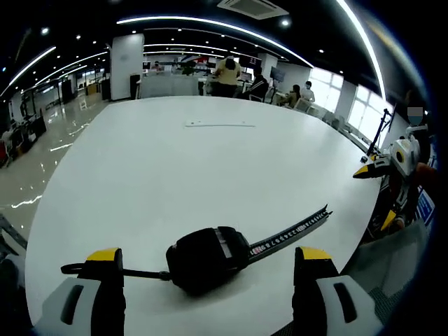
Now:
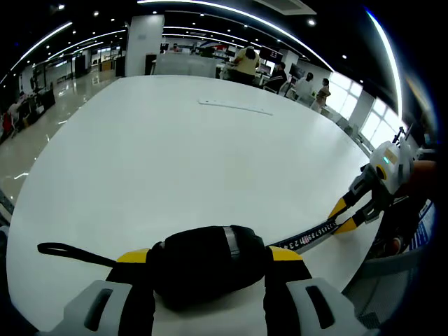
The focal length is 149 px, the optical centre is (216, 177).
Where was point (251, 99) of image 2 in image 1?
[236, 112]
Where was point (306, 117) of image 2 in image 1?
[292, 120]
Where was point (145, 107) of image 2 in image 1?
[139, 135]
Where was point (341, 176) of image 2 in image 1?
[329, 172]
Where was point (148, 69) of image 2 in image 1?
[133, 90]
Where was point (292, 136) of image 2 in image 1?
[278, 143]
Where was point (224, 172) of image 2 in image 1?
[217, 188]
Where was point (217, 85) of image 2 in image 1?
[201, 102]
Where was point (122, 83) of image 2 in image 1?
[112, 111]
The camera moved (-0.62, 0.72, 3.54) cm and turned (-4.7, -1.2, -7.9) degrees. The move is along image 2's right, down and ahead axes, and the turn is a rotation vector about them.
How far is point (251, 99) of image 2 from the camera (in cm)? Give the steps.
Same point in image 1: (236, 112)
Lens distortion: too large to triangulate
Estimated depth ≈ 57.2 cm
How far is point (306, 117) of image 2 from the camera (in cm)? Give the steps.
Same point in image 1: (292, 120)
Lens distortion: too large to triangulate
Estimated depth ≈ 64.4 cm
